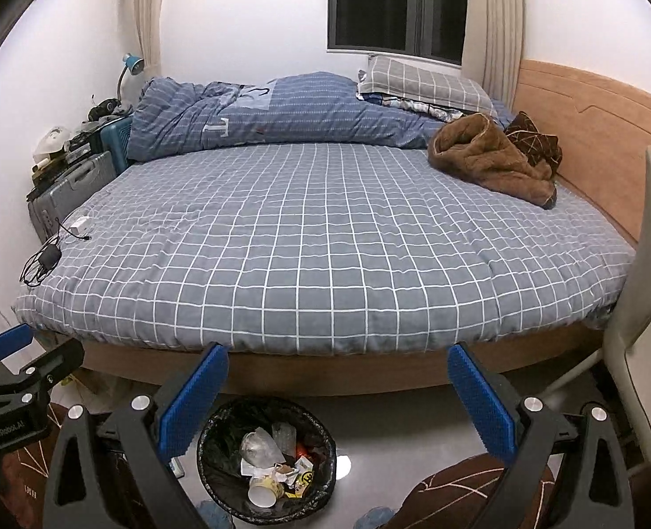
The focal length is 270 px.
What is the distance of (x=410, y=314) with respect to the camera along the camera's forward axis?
1.261 ft

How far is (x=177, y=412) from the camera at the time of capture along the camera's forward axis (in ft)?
0.220

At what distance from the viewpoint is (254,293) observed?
1.305ft

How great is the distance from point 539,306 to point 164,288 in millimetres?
658

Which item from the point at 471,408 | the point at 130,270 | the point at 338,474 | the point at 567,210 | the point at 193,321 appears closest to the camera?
the point at 471,408

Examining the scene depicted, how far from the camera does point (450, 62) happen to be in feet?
3.749

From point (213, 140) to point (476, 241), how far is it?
1.110m

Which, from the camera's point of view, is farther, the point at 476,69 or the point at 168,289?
the point at 476,69

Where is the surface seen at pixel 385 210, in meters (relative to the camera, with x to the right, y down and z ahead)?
(0.135, -0.122, 0.598)

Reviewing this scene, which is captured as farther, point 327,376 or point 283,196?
point 283,196

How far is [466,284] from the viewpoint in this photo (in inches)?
16.05

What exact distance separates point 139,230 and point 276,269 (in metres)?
0.404

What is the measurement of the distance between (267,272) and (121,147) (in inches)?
47.43

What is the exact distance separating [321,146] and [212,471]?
1138 mm

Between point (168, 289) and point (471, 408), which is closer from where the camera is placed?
point (471, 408)

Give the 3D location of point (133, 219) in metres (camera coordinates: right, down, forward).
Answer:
(-0.521, -0.124, 0.598)

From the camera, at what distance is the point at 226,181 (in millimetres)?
767

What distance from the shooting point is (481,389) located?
75mm

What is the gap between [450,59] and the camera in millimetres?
1131

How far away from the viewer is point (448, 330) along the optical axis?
378mm

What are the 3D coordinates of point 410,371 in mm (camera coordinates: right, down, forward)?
(161, 202, 472)

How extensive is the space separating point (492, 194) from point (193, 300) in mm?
813

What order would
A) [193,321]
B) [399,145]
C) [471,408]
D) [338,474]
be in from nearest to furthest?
[471,408] < [193,321] < [338,474] < [399,145]
